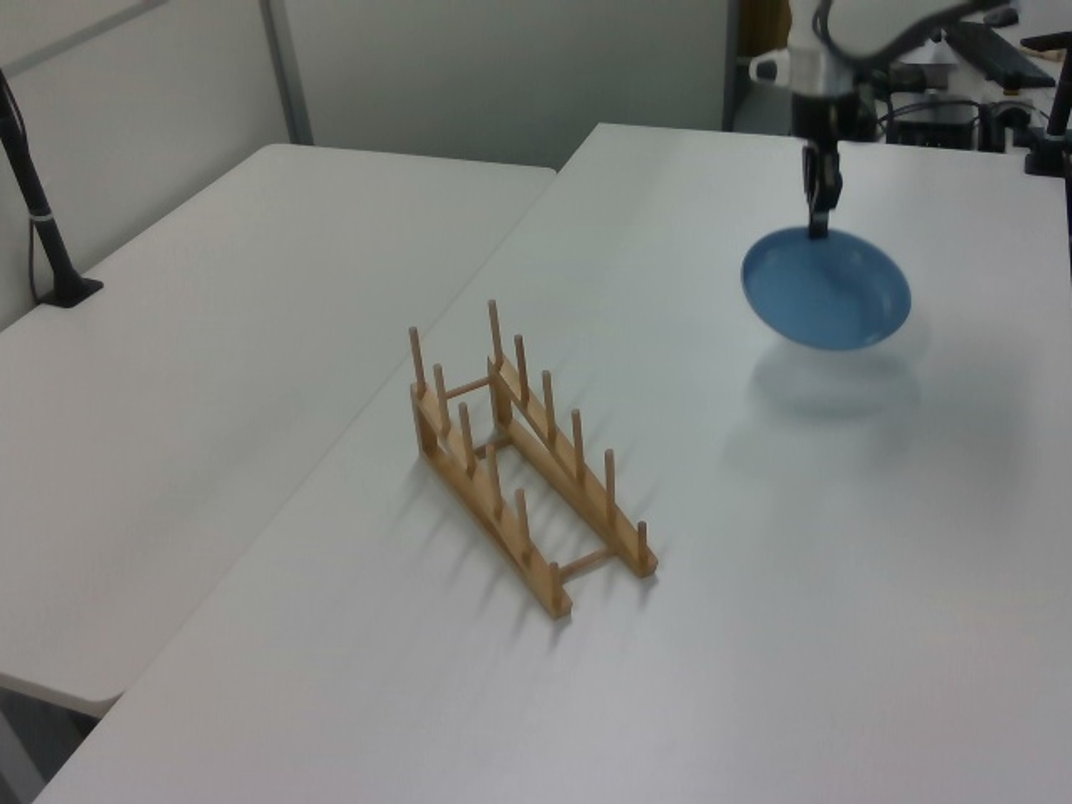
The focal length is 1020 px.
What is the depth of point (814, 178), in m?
1.206
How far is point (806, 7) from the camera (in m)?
1.090
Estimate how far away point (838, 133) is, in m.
1.158
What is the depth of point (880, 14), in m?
0.964
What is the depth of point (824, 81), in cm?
112.1
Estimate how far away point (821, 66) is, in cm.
111.3
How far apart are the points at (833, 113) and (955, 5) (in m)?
0.221
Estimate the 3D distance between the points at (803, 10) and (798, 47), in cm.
4.0
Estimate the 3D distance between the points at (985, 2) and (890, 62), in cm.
10.0
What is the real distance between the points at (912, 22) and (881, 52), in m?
0.038
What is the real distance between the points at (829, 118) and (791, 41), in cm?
9.5
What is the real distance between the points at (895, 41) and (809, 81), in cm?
16.0
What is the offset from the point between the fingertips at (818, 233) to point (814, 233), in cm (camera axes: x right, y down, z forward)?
-0.7, 0.2, -1.2
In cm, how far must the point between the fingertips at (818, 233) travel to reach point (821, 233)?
1.6
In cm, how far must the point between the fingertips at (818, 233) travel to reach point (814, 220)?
2.5
